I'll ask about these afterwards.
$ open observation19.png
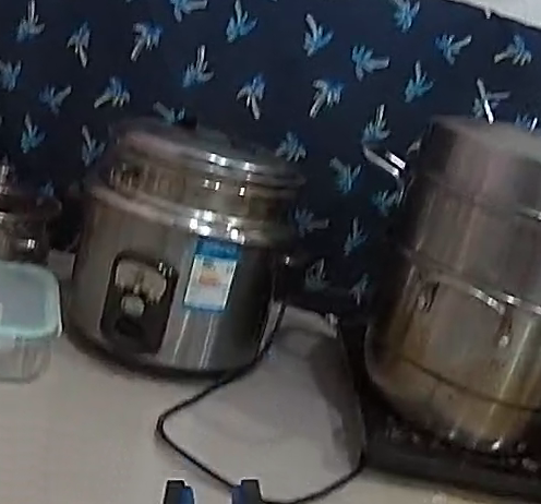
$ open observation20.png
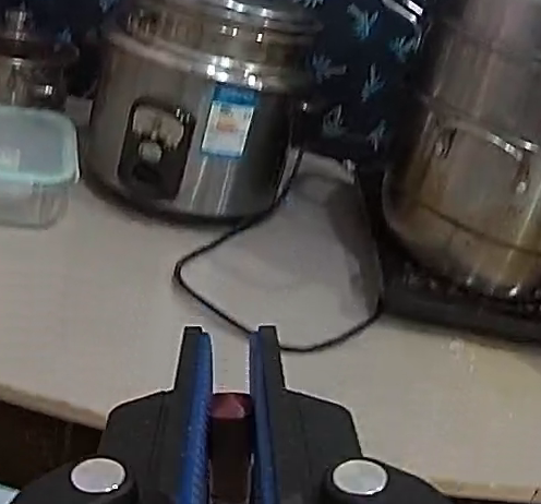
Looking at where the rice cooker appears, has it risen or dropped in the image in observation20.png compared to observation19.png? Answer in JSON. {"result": "risen"}
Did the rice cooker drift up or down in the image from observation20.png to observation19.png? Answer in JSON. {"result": "down"}
